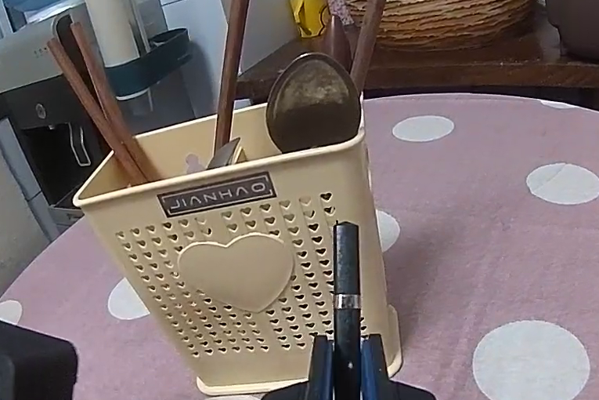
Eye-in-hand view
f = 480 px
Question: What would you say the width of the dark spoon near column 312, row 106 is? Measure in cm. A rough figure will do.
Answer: Approx. 4 cm

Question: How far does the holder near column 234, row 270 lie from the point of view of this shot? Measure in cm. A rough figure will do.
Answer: Approx. 22 cm

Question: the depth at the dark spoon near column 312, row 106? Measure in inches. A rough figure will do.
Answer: Approx. 7 in

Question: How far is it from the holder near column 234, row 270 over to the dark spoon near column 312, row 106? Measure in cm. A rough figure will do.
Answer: Approx. 9 cm

